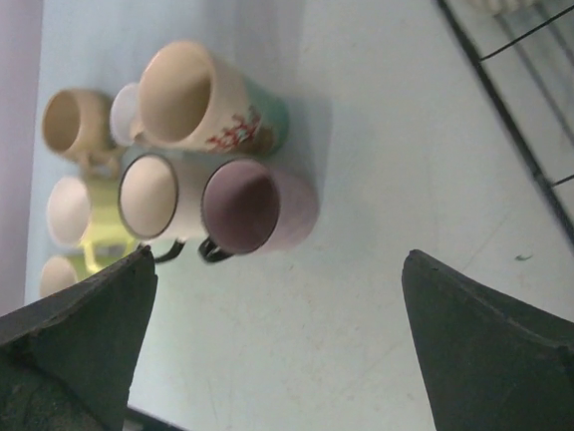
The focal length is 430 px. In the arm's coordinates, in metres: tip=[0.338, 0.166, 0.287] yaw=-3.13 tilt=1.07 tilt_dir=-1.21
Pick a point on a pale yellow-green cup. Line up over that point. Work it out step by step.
Pale yellow-green cup: at (87, 226)
Where the gripper would land: (443, 248)
Gap right in the picture ≈ -0.347 m
Gap up in the picture ≈ 0.022 m
Picture right, in the arm's axes = (cos(yaw), sin(yaw)) = (cos(-3.13), sin(-3.13)) = (-1.000, -0.012)
Picture up, in the arm's axes = (-sin(yaw), cos(yaw)) = (0.012, -1.000)
Move = gap right * picture right + gap up * picture up = -0.347 * (-1.000, -0.012) + 0.022 * (0.012, -1.000) = (0.347, -0.018) m
New position = tip + move = (0.338, 0.166) + (0.347, -0.018) = (0.685, 0.148) m
Distance to move = sqrt(0.347^2 + (-0.018)^2) = 0.347 m
Lined up before the move (within 0.02 m)? 0.347 >= 0.02, so no
